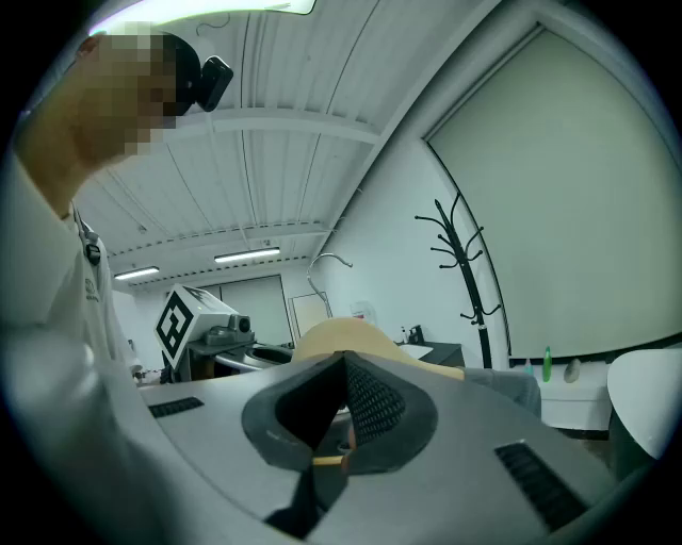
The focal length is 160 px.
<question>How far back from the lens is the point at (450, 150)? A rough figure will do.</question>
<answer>101 centimetres</answer>
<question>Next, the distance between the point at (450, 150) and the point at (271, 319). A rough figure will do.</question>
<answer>469 centimetres</answer>
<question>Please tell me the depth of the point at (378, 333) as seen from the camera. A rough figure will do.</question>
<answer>14 centimetres</answer>
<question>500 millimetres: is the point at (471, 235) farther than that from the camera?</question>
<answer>yes</answer>
